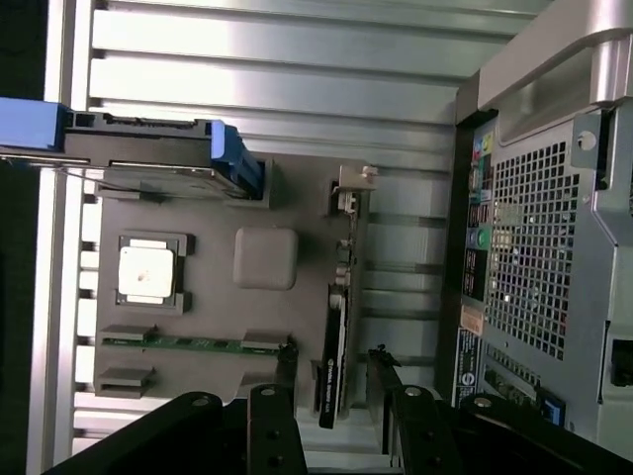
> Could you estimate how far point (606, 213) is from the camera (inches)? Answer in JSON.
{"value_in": 6.9}
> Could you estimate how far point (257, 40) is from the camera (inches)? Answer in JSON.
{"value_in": 12.7}
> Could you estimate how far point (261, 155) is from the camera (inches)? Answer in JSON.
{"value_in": 11.3}
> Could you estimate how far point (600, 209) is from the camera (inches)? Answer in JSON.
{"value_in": 6.9}
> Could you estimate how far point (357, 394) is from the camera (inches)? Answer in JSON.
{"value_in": 13.0}
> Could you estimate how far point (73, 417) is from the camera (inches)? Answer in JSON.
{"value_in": 13.0}
